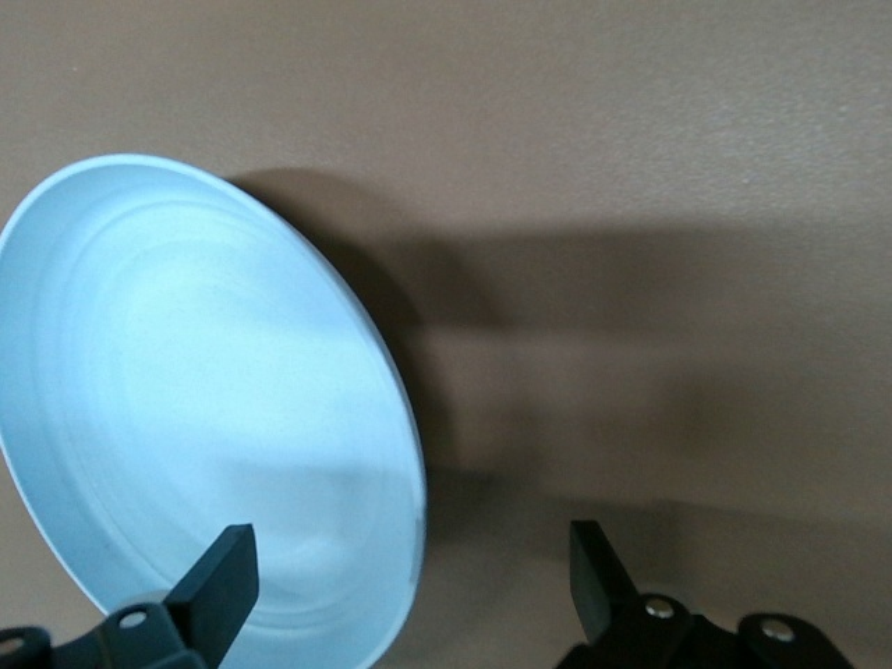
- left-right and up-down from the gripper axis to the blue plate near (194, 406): Left 9.0 centimetres, then up 2.6 centimetres.
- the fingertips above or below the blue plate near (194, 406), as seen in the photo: Below.
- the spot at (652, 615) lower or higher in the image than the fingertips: Lower.
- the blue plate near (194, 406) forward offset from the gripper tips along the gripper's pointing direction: 5.3 centimetres.
